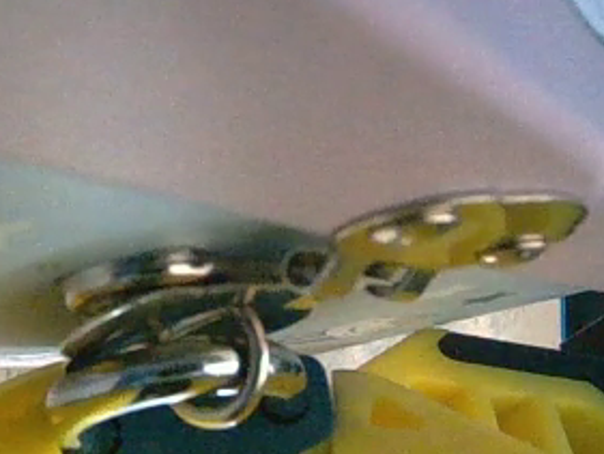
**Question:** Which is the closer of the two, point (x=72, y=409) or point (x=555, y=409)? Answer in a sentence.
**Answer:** In the comparison between point (x=72, y=409) and point (x=555, y=409), the closer to the camera is point (x=72, y=409).

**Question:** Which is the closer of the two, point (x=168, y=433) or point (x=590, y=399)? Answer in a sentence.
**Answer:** In the comparison between point (x=168, y=433) and point (x=590, y=399), the closer to the camera is point (x=168, y=433).

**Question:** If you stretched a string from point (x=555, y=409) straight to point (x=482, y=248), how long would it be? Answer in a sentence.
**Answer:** The segment joining point (x=555, y=409) and point (x=482, y=248) has a length of 7 centimeters.

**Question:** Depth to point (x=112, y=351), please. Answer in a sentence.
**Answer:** The estimated depth of point (x=112, y=351) from the camera is 8 centimeters.

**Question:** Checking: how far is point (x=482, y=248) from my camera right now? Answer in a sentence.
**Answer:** Seen from the camera, point (x=482, y=248) lies at a depth of 8 centimeters.

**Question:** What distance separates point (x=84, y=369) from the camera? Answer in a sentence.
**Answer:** In camera coordinates, point (x=84, y=369) has a depth of 7 centimeters.

